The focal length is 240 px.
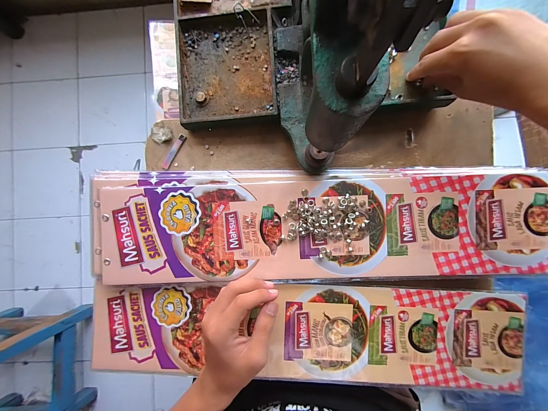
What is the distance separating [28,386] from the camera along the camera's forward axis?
46.54 inches

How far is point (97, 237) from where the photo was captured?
31.8 cm

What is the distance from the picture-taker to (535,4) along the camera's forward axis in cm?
75.3

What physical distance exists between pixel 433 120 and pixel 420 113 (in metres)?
0.024

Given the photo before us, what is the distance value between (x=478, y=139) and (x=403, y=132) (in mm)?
107

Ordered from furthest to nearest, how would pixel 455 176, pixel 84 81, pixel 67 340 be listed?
pixel 84 81
pixel 67 340
pixel 455 176

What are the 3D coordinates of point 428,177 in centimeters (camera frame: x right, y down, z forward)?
(19.5, -3.6, 30.2)

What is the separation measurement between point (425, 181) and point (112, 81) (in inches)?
57.70

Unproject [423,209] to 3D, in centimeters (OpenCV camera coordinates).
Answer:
(18.9, 0.5, 30.4)

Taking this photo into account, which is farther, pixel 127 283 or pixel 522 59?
pixel 127 283

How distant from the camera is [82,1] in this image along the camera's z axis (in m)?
1.197

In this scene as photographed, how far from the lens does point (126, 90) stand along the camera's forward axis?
4.027 ft

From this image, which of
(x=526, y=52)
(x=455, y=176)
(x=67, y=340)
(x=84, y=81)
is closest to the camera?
(x=526, y=52)

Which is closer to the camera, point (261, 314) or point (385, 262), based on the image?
point (261, 314)

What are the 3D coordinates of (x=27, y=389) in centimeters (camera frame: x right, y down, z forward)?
(-121.3, 90.4, 117.9)

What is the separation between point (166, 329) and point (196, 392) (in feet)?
0.286

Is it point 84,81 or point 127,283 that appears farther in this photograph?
point 84,81

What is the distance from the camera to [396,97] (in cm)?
31.1

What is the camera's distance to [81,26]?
1119 mm

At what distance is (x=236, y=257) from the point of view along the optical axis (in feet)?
1.030

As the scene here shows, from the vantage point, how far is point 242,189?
0.313 meters

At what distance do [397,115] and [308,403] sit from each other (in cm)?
43.1

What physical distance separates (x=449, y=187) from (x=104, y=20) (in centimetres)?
154.4
